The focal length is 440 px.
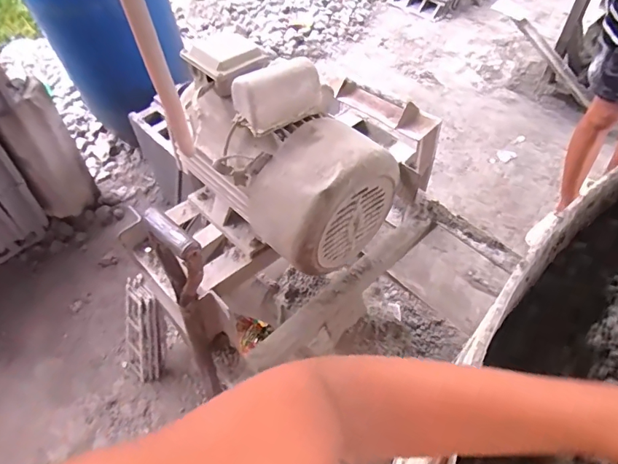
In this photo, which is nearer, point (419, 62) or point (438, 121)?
point (438, 121)

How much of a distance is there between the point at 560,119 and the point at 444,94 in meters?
0.56

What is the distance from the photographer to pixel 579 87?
7.003ft

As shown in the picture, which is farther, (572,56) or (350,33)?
(350,33)

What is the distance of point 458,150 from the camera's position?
2048 mm

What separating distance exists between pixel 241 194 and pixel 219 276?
177 mm

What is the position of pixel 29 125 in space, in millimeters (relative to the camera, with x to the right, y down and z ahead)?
(-944, -361, 1483)

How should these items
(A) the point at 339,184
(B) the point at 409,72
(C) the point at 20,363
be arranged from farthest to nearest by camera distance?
(B) the point at 409,72
(C) the point at 20,363
(A) the point at 339,184

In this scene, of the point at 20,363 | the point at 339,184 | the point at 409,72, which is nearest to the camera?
the point at 339,184

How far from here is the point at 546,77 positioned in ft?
7.35

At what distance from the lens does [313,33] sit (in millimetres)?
2650

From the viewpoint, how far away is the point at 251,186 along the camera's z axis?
2.413ft

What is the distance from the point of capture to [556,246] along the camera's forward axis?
511 millimetres

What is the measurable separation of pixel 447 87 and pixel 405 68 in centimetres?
27.2

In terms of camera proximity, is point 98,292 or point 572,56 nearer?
point 98,292

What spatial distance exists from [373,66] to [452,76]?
16.96 inches

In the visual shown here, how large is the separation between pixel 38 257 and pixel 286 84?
4.971 ft

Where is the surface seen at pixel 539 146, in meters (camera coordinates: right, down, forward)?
(1.070, -0.397, 2.079)

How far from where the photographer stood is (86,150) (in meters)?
2.18

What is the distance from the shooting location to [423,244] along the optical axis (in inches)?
67.64

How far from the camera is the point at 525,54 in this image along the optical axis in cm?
251.6

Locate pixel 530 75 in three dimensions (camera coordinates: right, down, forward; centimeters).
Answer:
(117.1, -82.8, 237.2)

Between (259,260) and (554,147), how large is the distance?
5.784 feet
